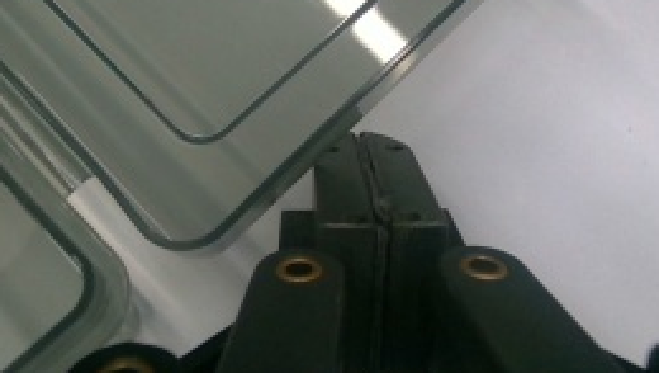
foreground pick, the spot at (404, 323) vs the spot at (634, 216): the spot at (404, 323)
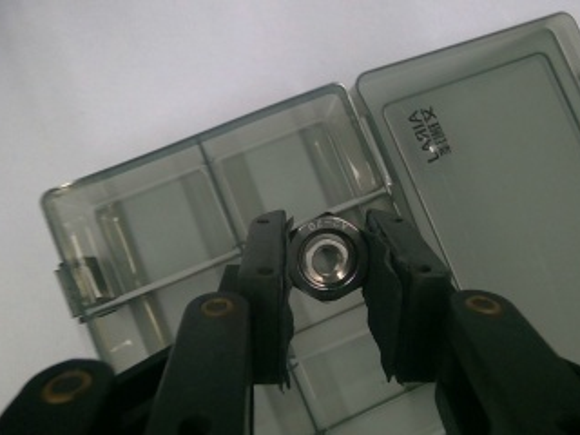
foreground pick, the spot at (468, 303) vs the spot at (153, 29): the spot at (468, 303)
